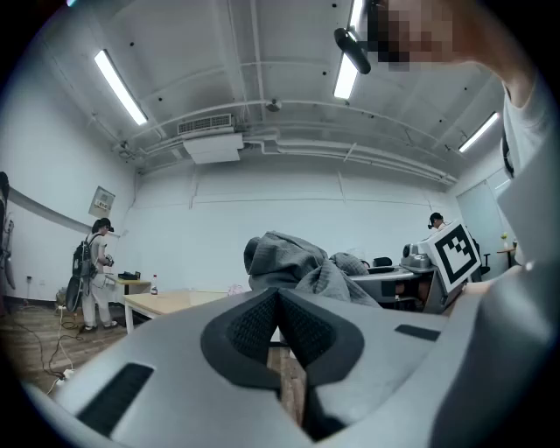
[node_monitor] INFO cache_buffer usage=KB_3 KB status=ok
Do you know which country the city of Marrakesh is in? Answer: Marrakesh is in Morocco.
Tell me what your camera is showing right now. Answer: It's a wide fisheye view past a gripper's jaws into a white-walled room, with a crumpled grey cloth ahead and people standing near tables.
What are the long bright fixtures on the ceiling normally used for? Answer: Lighting the room
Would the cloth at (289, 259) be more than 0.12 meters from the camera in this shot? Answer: Yes.
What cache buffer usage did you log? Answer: KB_3 KB
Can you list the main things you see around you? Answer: I can see a bunched grey cloth, tables, people, a panel with a black and white square marker, ceiling lights and a gripper's jaws.
